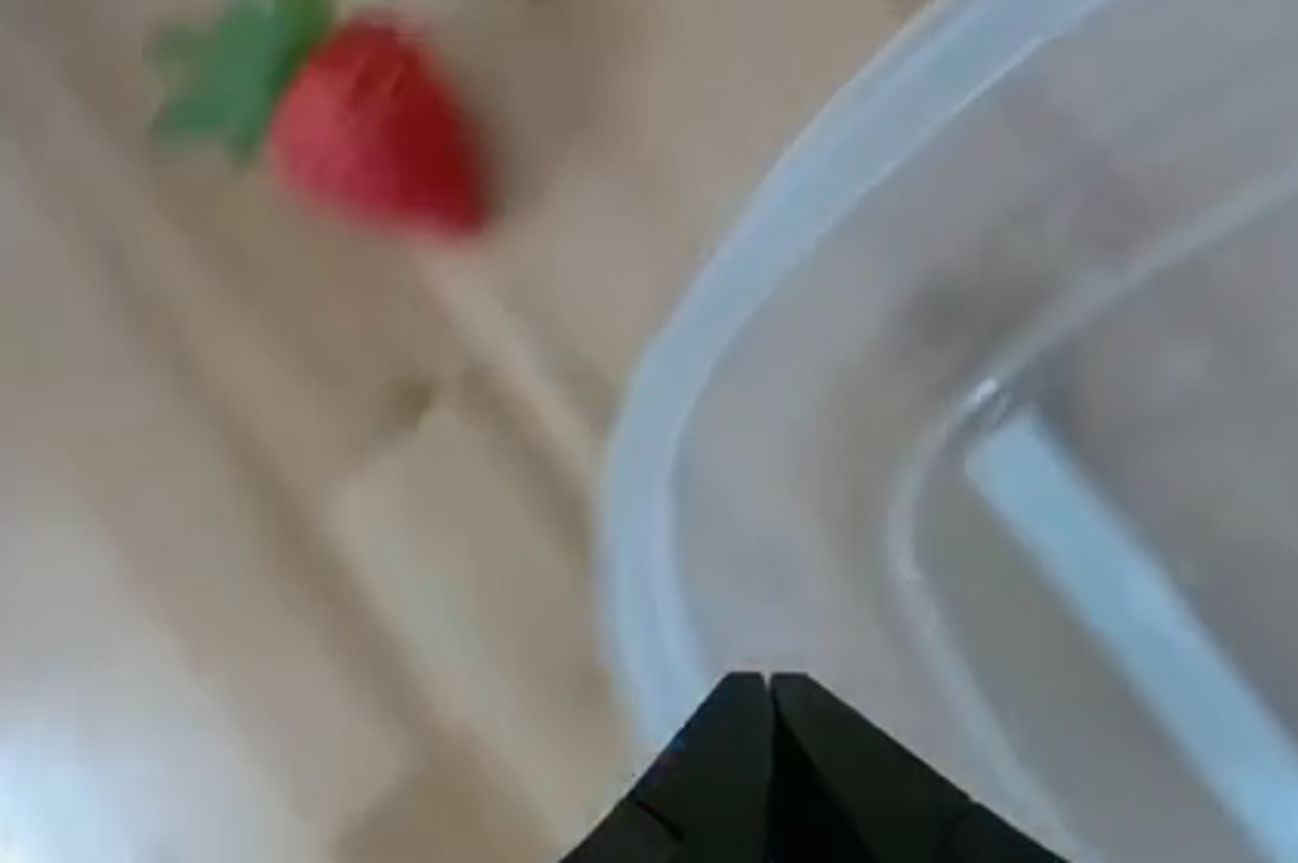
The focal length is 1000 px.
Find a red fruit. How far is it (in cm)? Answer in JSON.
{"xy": [371, 140], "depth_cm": 15.1}
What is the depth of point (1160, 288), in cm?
14.1
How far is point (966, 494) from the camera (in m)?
0.150
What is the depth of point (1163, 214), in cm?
14.0
